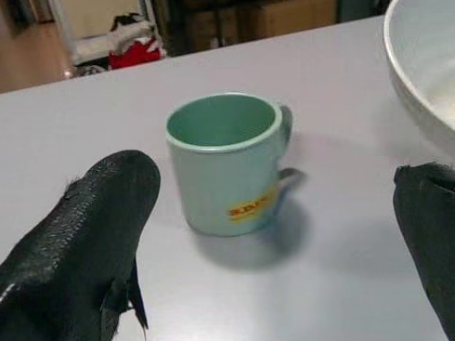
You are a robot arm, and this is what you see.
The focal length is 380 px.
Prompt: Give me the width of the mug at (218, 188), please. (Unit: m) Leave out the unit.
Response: 0.068

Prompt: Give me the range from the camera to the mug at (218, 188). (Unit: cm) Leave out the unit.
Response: 24.1

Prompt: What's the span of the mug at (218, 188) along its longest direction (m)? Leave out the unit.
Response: 0.104

